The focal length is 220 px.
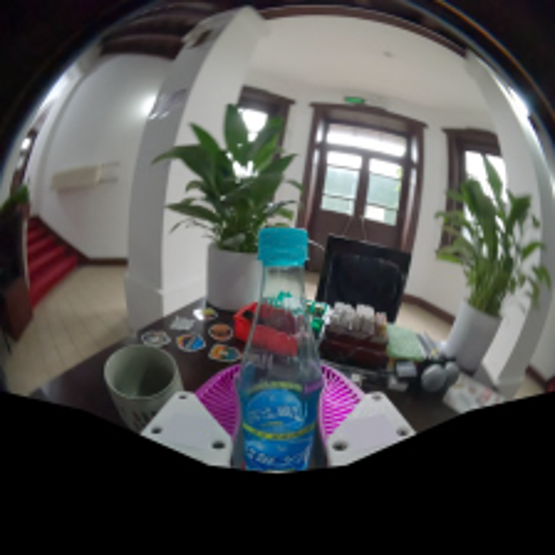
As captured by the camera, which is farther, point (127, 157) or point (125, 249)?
point (125, 249)

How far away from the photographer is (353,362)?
0.407 metres

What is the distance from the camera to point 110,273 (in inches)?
88.76

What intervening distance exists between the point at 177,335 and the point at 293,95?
3.947 m

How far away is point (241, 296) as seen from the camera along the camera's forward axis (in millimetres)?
538

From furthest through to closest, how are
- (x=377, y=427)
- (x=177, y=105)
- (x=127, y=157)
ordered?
(x=127, y=157) > (x=177, y=105) > (x=377, y=427)

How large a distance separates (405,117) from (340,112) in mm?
1050

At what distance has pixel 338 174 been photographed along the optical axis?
3.134 m

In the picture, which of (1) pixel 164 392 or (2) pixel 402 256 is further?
(2) pixel 402 256

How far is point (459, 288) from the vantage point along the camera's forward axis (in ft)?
7.343

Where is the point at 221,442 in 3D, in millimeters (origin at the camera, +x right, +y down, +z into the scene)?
(-22, 63, 61)

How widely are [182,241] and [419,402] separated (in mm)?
1330

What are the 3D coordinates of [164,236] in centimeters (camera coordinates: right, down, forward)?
(-63.1, -21.9, 106.6)

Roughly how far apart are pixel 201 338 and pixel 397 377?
40.1 cm

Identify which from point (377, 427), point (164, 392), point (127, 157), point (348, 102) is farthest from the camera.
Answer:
point (348, 102)

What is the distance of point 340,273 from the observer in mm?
935

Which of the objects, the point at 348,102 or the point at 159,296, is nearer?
the point at 159,296

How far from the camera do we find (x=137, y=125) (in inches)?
77.24

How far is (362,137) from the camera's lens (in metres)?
2.793

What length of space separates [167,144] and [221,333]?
1.093m

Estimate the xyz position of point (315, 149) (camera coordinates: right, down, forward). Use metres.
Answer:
(0.583, -1.993, 2.965)

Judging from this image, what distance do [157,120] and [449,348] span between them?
1.780 meters

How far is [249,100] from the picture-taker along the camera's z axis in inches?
104.67
